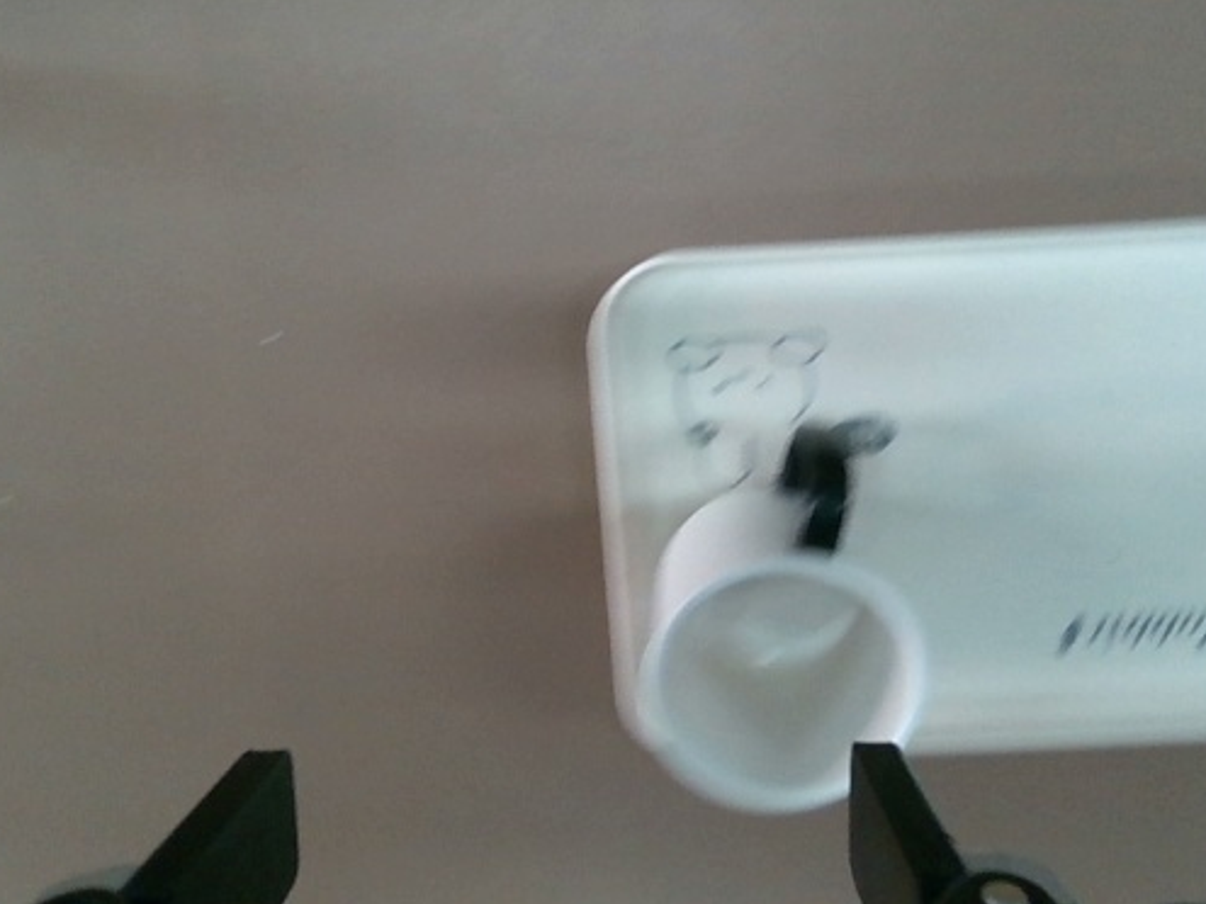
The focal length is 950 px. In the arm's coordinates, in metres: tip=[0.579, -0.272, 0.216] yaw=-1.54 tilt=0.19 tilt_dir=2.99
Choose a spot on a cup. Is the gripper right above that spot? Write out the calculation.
Cup: pixel (784, 657)
Going straight down, the gripper lands at: (630, 414)
Gap right in the image: about 0.064 m
Gap up in the image: about -0.108 m
Image right, in the arm's axes = (cos(yaw), sin(yaw)) = (cos(-1.54), sin(-1.54)) = (0.031, -1.000)
Image up, in the arm's axes = (-sin(yaw), cos(yaw)) = (1.000, 0.031)
Move = gap right * image right + gap up * image up = 0.064 * (0.031, -1.000) + (-0.108) * (1.000, 0.031) = (-0.106, -0.067) m
Target = tip + move = (0.579, -0.272) + (-0.106, -0.067) = (0.473, -0.339) m
Length of the move = sqrt((-0.106)^2 + (-0.067)^2) = 0.125 m
Lined up (within 0.02 m)? 0.125 >= 0.02, so no
